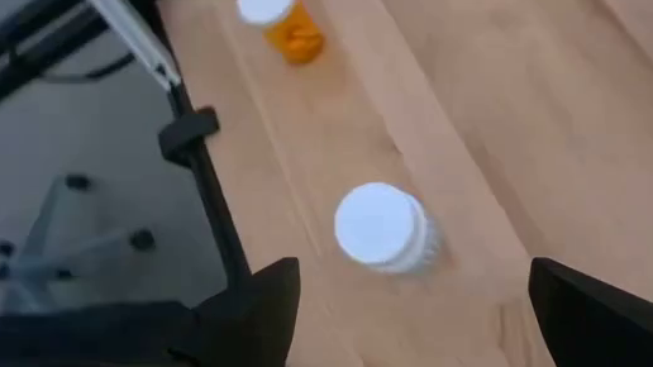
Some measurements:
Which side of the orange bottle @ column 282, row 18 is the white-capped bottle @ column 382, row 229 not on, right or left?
Left.

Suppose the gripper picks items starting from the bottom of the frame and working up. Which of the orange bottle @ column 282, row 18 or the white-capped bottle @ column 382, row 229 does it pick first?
The white-capped bottle.

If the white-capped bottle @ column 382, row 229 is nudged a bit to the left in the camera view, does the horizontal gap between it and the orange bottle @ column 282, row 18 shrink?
Yes.

